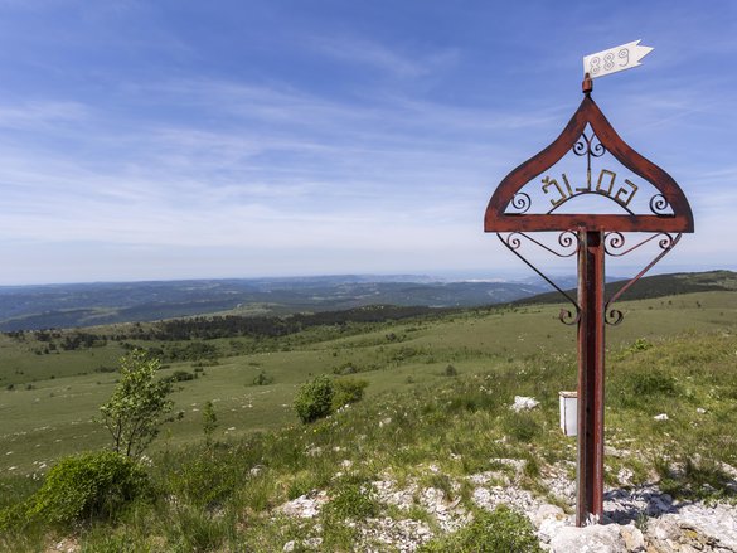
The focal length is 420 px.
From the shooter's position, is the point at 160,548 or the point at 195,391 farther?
the point at 195,391

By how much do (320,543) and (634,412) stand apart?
30.3 feet

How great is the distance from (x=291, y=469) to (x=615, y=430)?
7.63 m

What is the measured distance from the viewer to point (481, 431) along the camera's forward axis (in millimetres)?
10533

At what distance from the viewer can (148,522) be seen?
6714 mm

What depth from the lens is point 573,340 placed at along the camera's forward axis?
52.8 meters

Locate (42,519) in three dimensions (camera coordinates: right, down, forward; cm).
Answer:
(-528, 394, 675)

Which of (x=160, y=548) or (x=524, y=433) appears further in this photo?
(x=524, y=433)

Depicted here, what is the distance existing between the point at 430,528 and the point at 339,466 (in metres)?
3.04

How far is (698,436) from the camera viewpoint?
9194 mm

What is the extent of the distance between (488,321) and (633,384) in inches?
2472

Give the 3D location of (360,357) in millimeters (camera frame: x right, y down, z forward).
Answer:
(-1104, 11756, 60765)

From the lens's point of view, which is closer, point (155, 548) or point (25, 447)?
point (155, 548)

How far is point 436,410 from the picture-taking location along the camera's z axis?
1365 centimetres

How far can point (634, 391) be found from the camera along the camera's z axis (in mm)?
12549

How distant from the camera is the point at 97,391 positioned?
46535 mm

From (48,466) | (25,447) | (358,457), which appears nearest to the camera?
(358,457)

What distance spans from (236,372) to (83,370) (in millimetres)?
44411

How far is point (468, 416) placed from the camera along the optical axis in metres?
12.2

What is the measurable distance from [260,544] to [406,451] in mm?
4171

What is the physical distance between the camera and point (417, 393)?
21412 millimetres

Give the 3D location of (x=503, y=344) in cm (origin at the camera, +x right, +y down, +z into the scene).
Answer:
(1828, 929, 5692)

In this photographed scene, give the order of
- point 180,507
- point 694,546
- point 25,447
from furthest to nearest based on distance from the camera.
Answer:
point 25,447 > point 180,507 > point 694,546
